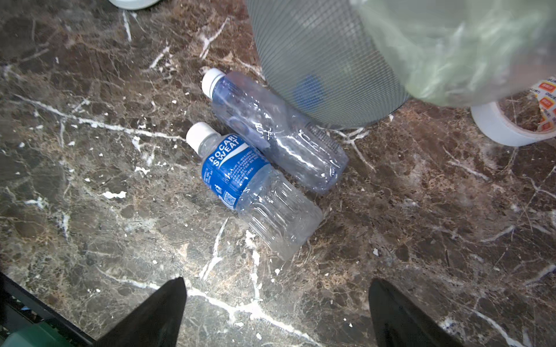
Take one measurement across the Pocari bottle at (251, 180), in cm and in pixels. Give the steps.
Actual span ≈ 5.8 cm
Edge pixels: (227, 206), (269, 163)
Span in pixels = √((269 - 227)² + (206 - 163)²) = 60 px
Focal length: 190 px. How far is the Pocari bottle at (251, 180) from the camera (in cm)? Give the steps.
Distance = focal length × actual span / span in pixels = 190 × 5.8 / 60 = 18.4 cm
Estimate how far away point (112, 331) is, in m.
0.064
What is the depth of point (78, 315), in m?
0.225
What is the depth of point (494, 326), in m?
0.207
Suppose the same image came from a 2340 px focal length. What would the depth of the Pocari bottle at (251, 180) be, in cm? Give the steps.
Distance = focal length × actual span / span in pixels = 2340 × 5.8 / 60 = 226.2 cm
